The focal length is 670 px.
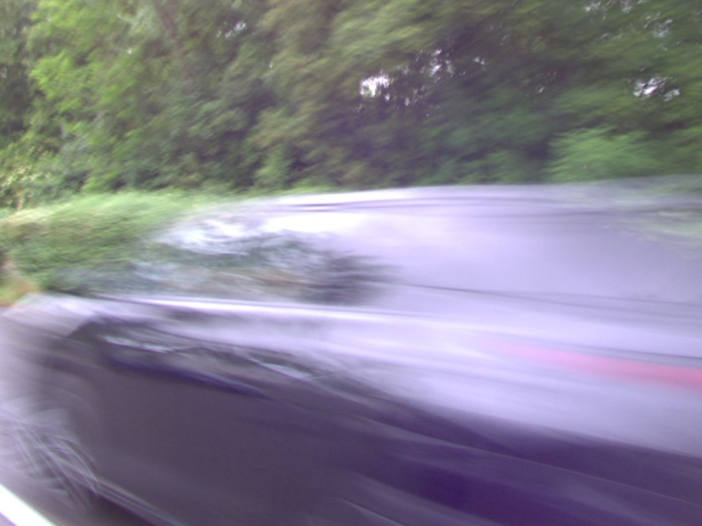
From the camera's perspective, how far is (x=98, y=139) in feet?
73.1

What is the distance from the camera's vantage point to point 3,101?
35856 mm

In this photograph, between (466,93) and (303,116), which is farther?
(303,116)

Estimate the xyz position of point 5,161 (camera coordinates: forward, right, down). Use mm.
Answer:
(31404, -15868, -4609)

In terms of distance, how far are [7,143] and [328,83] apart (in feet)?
90.0

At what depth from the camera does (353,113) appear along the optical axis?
16.0m

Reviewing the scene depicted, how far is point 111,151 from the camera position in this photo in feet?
82.6

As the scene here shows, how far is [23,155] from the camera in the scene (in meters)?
31.9

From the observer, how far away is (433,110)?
57.2 feet

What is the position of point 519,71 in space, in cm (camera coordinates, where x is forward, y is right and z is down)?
(1414, 369, -408)

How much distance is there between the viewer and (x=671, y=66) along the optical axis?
12530mm

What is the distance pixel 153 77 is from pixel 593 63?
15467 mm

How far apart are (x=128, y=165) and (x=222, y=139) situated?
11.2 feet

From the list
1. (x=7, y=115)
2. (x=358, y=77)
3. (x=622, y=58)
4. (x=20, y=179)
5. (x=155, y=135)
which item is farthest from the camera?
(x=7, y=115)

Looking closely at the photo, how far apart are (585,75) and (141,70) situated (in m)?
17.3

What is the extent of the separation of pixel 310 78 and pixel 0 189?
67.7 feet

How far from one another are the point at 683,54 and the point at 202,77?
1391 centimetres

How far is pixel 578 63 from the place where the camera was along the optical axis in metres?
13.8

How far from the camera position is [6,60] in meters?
34.1

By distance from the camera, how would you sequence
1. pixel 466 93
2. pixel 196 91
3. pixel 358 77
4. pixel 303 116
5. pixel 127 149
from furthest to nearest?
pixel 127 149 > pixel 196 91 > pixel 303 116 > pixel 466 93 > pixel 358 77

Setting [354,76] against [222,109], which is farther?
[222,109]

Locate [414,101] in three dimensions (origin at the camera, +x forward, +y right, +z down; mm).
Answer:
(20702, 2028, -4962)
